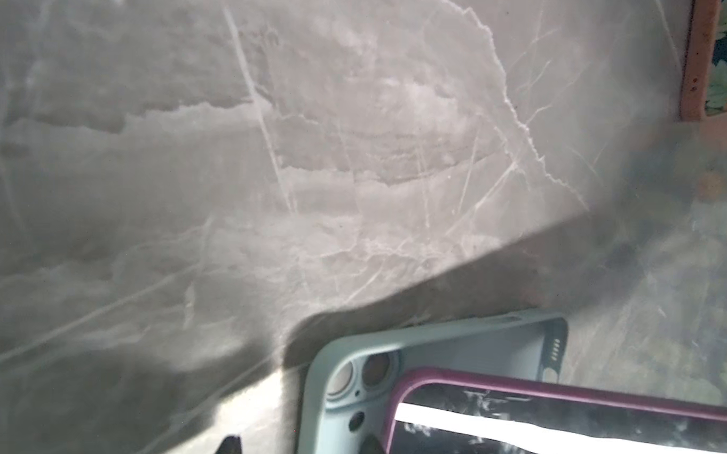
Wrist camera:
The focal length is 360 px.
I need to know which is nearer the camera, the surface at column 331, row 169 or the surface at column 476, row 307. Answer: surface at column 331, row 169
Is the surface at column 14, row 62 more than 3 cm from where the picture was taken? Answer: yes
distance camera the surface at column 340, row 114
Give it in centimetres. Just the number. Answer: 11.0
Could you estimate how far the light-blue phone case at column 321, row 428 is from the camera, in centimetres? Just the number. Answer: 11.2
